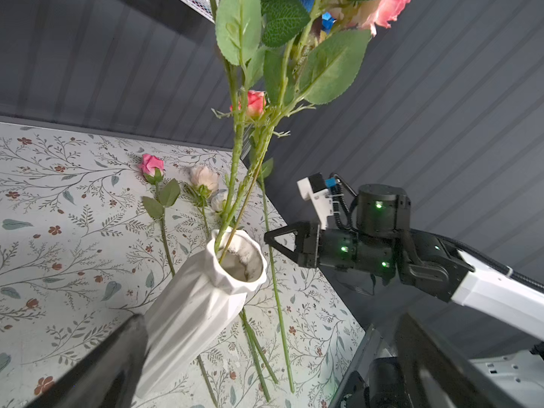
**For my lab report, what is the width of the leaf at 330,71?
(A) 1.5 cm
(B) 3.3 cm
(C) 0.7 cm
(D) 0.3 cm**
(B) 3.3 cm

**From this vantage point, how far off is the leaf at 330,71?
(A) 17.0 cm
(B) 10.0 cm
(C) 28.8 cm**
(A) 17.0 cm

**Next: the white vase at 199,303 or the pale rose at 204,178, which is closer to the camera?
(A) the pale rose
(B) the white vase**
(B) the white vase

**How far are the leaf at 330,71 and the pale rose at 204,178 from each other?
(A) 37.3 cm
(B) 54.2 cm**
(B) 54.2 cm

